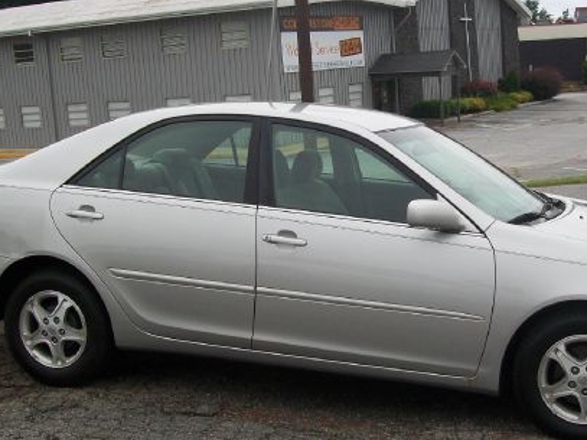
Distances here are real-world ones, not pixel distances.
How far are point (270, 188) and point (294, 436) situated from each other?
4.12ft

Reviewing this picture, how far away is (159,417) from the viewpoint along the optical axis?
16.3ft

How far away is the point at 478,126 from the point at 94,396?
3413 cm

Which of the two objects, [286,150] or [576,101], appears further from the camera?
[576,101]

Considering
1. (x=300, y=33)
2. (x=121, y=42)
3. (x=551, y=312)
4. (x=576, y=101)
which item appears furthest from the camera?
(x=576, y=101)

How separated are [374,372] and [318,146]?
119 cm

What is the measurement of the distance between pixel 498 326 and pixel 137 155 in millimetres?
2162

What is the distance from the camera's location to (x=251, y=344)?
498 cm

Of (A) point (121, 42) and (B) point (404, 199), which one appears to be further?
(A) point (121, 42)

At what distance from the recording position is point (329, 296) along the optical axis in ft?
15.6

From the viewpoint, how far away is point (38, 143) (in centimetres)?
3846

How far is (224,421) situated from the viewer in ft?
16.0

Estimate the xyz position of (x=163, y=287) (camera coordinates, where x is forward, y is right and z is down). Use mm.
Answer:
(5111, -667, 350)

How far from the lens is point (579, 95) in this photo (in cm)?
5577

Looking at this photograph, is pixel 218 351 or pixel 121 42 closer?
pixel 218 351

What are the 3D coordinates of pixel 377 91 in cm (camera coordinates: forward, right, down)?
(3852, 327, -500)

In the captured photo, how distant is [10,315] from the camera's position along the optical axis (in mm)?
5491

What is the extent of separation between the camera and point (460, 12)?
46479mm

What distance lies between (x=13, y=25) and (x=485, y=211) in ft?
121

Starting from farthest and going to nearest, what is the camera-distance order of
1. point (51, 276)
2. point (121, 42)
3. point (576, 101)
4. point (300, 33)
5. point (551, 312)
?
point (576, 101) > point (121, 42) > point (300, 33) > point (51, 276) > point (551, 312)

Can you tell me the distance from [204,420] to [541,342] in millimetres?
1709

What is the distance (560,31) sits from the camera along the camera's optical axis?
232 ft

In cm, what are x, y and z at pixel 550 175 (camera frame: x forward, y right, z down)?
(2071, 545, -95)
